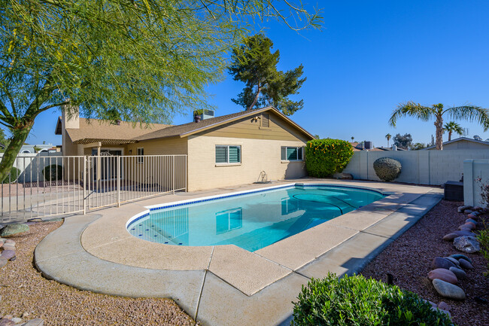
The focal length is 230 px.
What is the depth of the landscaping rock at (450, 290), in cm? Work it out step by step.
Endpoints: (432, 284), (465, 296)
Actual size ≈ 40.6 cm
Size in the image = √((465 − 432)² + (296 − 284)²) = 35 px
Depth = focal length × actual size / size in the image = 230 × 40.6 / 35 = 266.8 cm
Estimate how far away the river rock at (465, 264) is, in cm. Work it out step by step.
Endpoints: (458, 260), (473, 268)
Actual size ≈ 25.4 cm
Size in the image = √((473 − 458)² + (268 − 260)²) = 17 px
Depth = focal length × actual size / size in the image = 230 × 25.4 / 17 = 343.6 cm
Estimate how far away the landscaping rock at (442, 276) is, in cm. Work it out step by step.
Endpoints: (428, 273), (457, 278)
Actual size ≈ 38.2 cm
Size in the image = √((457 − 428)² + (278 − 273)²) = 29 px
Depth = focal length × actual size / size in the image = 230 × 38.2 / 29 = 303.0 cm
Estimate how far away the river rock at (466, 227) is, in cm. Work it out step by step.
Endpoints: (458, 227), (475, 227)
Actual size ≈ 37.3 cm
Size in the image = 475 − 458 = 17 px
Depth = focal length × actual size / size in the image = 230 × 37.3 / 17 = 504.6 cm
